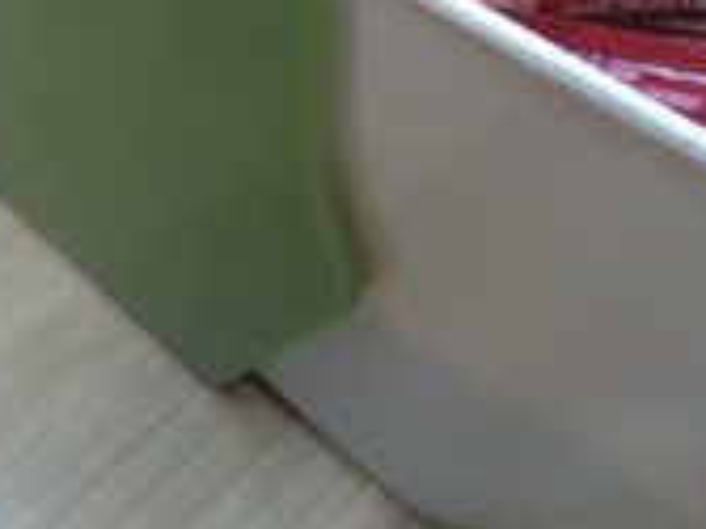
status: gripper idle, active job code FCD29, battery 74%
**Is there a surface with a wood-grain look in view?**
Yes, there's a wood-grain surface at the lower left.

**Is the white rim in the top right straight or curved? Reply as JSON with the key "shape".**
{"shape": "straight"}

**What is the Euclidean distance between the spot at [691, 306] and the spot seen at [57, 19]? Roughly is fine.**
10 cm.

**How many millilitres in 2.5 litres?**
2500 ml

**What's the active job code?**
FCD29

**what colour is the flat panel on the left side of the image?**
Olive green

